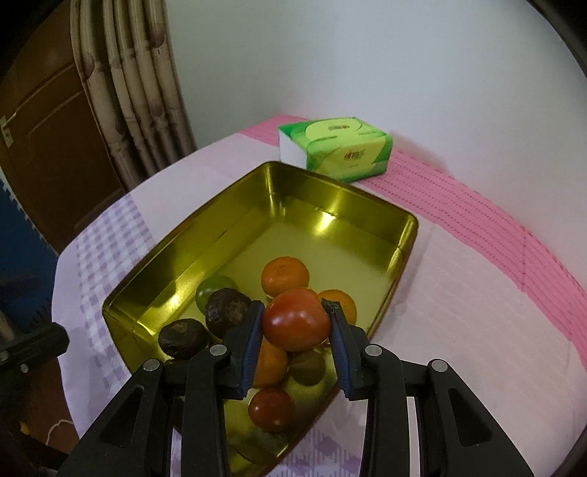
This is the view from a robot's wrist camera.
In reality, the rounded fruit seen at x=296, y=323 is 3.2cm wide.
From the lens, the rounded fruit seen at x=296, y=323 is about 10.1cm away.
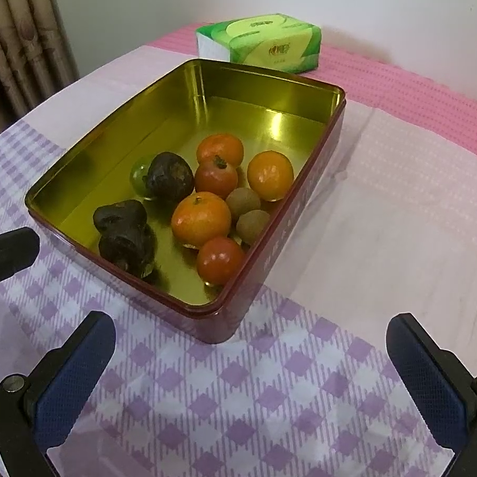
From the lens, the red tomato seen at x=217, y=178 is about 23.0cm away.
